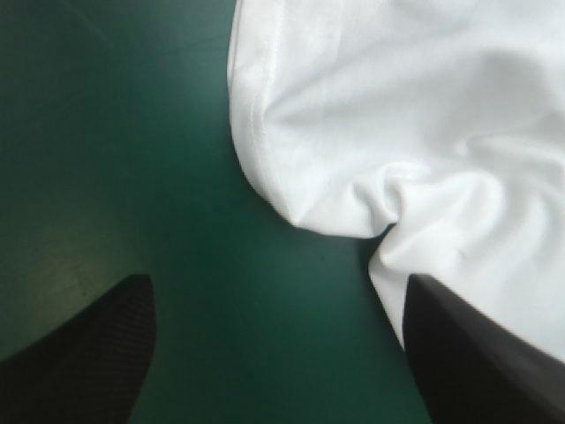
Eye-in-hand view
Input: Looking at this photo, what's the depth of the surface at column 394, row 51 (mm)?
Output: around 212 mm
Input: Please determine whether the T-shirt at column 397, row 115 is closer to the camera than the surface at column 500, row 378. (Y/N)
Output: N
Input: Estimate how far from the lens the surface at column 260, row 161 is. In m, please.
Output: around 0.204 m
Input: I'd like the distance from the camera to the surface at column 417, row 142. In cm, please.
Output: around 21.7 cm
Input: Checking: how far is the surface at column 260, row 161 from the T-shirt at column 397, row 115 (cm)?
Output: around 7.2 cm
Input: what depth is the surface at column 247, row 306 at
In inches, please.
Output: around 8.8 in
